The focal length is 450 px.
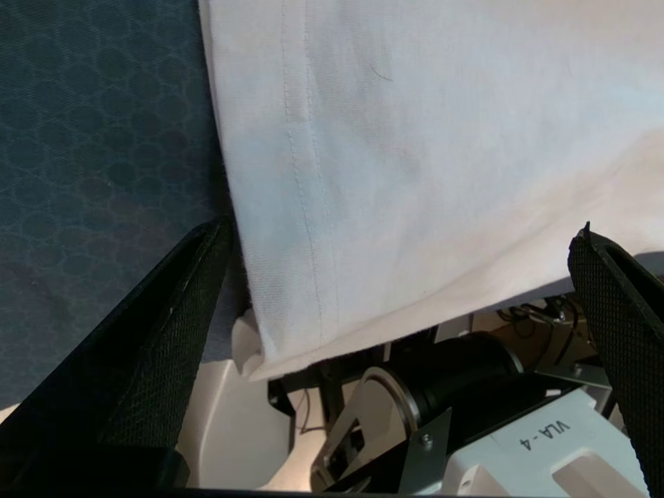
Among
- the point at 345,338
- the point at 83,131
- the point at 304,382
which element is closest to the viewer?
the point at 83,131

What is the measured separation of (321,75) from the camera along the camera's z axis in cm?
13.0

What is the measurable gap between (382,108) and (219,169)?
53 mm

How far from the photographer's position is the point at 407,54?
0.135 m

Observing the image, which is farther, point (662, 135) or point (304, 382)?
point (304, 382)

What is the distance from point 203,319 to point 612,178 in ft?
0.610

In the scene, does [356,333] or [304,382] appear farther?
[304,382]

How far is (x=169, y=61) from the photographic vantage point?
0.121 m

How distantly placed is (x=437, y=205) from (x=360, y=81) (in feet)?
0.149

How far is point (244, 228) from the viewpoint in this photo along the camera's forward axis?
5.08 inches

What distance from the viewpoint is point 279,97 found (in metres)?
0.128

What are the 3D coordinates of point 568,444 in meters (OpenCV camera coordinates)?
(0.221, 0.182, 0.400)

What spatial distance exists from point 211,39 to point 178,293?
6.9 centimetres

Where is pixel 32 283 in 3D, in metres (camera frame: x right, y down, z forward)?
(-0.087, 0.010, 0.137)

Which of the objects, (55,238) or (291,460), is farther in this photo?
(291,460)

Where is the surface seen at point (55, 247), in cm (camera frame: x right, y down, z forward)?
(-7.8, 0.0, 13.3)

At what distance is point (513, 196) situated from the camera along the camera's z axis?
15.6 cm

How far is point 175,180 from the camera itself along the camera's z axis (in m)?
0.138

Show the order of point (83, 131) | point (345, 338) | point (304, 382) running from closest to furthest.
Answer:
point (83, 131)
point (345, 338)
point (304, 382)

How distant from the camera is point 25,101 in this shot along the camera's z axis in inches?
4.45

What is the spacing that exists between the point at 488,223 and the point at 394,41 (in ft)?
0.222

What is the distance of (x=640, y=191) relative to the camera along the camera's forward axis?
224 millimetres

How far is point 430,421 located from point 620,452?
7.01 inches
